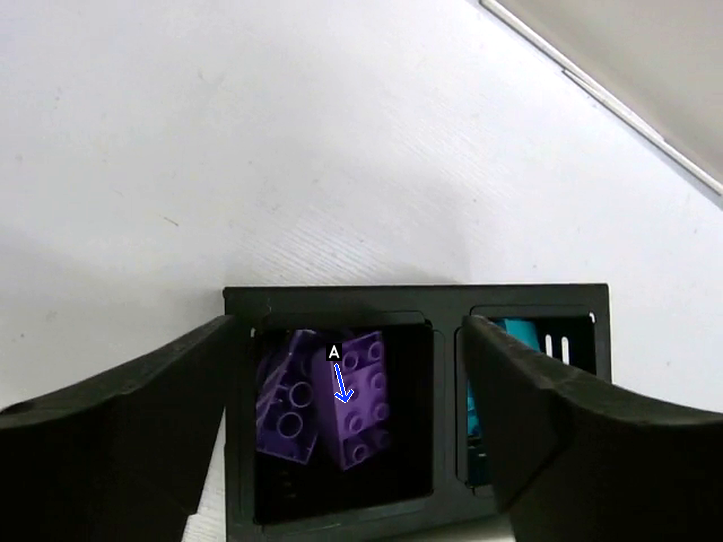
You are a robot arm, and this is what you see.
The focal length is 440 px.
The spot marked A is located six centimetres from the end effector's fingertips.
